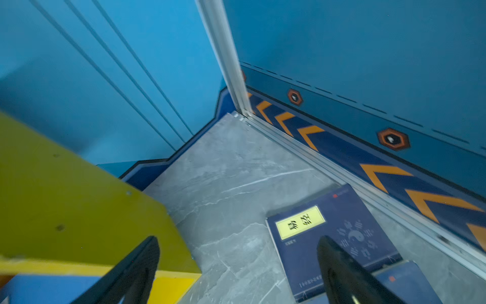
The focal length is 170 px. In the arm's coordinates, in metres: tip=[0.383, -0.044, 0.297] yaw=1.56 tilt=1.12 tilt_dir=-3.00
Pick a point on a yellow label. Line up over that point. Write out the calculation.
Yellow label: at (306, 220)
Where the gripper would land: (282, 269)
Offset right in the picture ≈ 0.058 m
Offset up in the picture ≈ 0.075 m
Picture right, in the arm's axes = (cos(yaw), sin(yaw)) = (cos(1.56), sin(1.56)) = (0.011, 1.000)
Picture up, in the arm's axes = (-sin(yaw), cos(yaw)) = (-1.000, 0.011)
Move = offset right × picture right + offset up × picture up = 0.058 × (0.011, 1.000) + 0.075 × (-1.000, 0.011) = (-0.074, 0.059) m
New position = tip + move = (0.383, -0.044) + (-0.074, 0.059) = (0.309, 0.015) m
Length of the move = √((-0.074)² + 0.059²) = 0.095 m
Lined up to begin with (within 0.02 m)? 0.095 ≥ 0.02, so no
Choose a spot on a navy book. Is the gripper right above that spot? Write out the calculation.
Navy book: at (336, 215)
Where the gripper would land: (282, 269)
Offset right in the picture ≈ 0.113 m
Offset up in the picture ≈ 0.076 m
Picture right, in the arm's axes = (cos(yaw), sin(yaw)) = (cos(1.56), sin(1.56)) = (0.011, 1.000)
Picture up, in the arm's axes = (-sin(yaw), cos(yaw)) = (-1.000, 0.011)
Move = offset right × picture right + offset up × picture up = 0.113 × (0.011, 1.000) + 0.076 × (-1.000, 0.011) = (-0.075, 0.114) m
New position = tip + move = (0.383, -0.044) + (-0.075, 0.114) = (0.308, 0.070) m
Length of the move = √((-0.075)² + 0.114²) = 0.136 m
Lined up (within 0.02 m)? 0.136 ≥ 0.02, so no
